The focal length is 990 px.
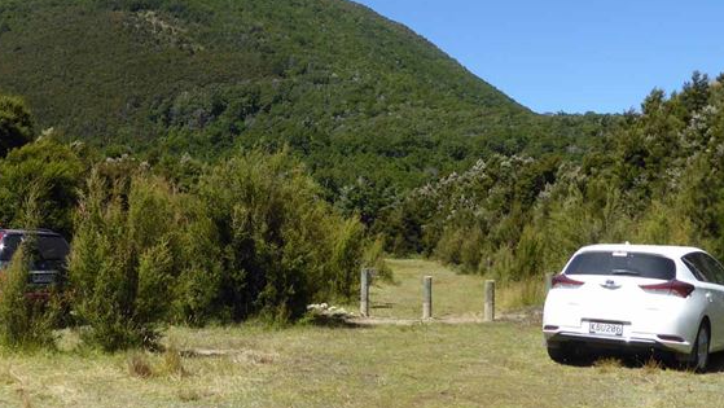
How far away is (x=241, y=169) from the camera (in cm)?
1679

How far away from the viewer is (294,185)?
17090 millimetres

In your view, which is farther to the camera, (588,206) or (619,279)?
(588,206)

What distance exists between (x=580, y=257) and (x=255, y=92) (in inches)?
2669

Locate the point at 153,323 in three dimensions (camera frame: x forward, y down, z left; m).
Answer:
(12.90, 1.58, 2.76)

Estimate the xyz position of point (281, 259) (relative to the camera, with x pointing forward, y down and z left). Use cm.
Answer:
(1661, 93, 135)

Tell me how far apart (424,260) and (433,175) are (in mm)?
16728

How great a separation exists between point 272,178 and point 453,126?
58.7 metres

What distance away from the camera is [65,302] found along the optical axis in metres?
12.8

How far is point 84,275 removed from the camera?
1248 centimetres

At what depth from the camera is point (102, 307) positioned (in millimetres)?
12374

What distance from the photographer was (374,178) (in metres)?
60.9

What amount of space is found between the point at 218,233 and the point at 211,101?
60.8 metres

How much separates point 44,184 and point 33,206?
12456 mm

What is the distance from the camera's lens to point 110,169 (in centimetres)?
3225

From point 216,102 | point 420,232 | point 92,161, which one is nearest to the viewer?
point 92,161

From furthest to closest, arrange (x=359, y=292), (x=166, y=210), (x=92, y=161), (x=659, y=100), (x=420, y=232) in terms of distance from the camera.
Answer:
1. (x=420, y=232)
2. (x=659, y=100)
3. (x=92, y=161)
4. (x=359, y=292)
5. (x=166, y=210)

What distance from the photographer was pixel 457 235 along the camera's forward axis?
131ft

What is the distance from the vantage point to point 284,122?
243 ft

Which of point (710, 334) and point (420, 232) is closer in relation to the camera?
point (710, 334)

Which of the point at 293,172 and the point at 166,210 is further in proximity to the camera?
the point at 293,172

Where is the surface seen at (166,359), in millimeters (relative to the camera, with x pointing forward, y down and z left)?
(11191, 1786, 2243)

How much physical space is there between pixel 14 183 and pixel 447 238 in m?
19.5
